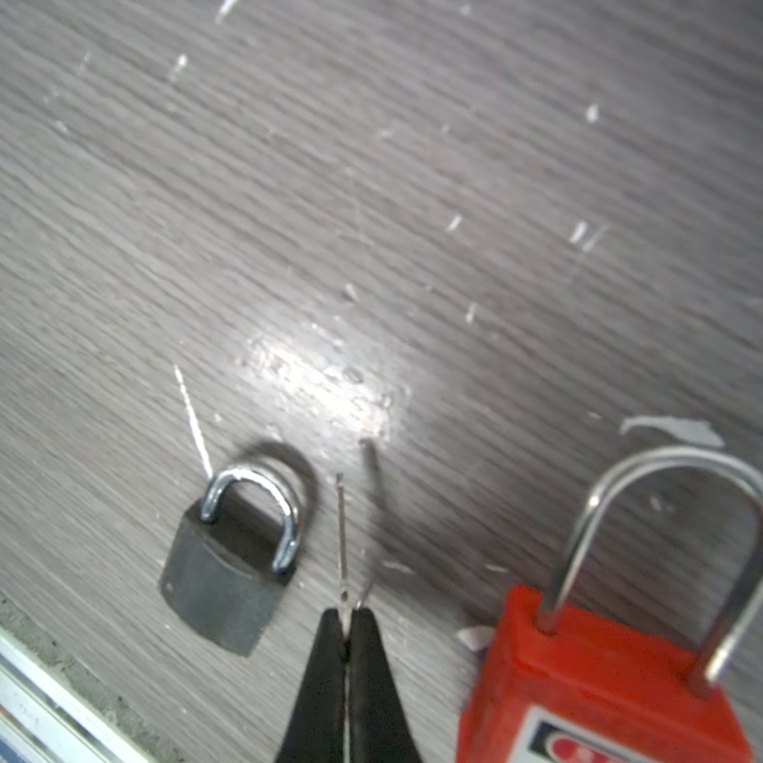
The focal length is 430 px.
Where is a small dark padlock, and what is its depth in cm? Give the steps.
Location: (228, 573)
Edge pixels: (196, 631), (274, 471)
Size in the image = sqrt((274 - 196)^2 + (631 - 471)^2) = 178 px
Real size: about 4.7 cm
Distance = focal length * real size / size in the image = 430 * 4.7 / 178 = 11.4 cm
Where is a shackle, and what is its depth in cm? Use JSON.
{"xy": [677, 456], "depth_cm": 7.6}
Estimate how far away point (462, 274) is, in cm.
8.2
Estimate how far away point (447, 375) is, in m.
0.09
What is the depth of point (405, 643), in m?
0.11
